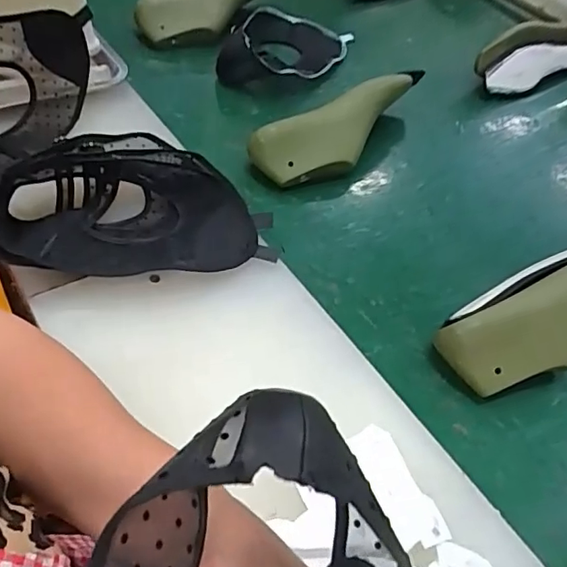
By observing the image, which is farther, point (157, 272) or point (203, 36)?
point (203, 36)

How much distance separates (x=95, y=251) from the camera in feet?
1.692

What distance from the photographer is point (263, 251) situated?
0.571m

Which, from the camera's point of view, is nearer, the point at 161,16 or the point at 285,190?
the point at 285,190

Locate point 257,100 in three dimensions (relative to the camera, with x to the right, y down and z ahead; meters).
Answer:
(-0.044, -0.294, 0.889)

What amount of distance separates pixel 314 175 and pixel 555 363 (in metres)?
0.367

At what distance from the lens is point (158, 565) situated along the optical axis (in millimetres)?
195

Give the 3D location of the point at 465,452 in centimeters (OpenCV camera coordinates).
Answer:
(16.9, 15.9, 50.9)

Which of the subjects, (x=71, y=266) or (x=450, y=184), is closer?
(x=71, y=266)

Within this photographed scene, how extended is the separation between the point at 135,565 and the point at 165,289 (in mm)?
358

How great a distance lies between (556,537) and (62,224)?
0.539 m

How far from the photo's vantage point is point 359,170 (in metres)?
0.782

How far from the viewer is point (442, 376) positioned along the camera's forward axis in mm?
569

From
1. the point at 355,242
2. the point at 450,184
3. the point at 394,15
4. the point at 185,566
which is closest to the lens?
the point at 185,566

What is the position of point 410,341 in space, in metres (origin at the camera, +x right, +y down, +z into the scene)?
(0.135, 0.063, 0.589)

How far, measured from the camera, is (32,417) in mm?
288

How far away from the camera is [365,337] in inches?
23.03

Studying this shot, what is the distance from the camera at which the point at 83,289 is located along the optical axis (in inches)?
20.11

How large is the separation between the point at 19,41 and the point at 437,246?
0.556 meters

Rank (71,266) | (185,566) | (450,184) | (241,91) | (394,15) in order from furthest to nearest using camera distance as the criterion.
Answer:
1. (394,15)
2. (241,91)
3. (450,184)
4. (71,266)
5. (185,566)

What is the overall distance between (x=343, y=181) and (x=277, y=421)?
597 millimetres

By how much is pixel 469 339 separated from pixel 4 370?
423mm

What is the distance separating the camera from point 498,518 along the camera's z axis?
42.3 centimetres
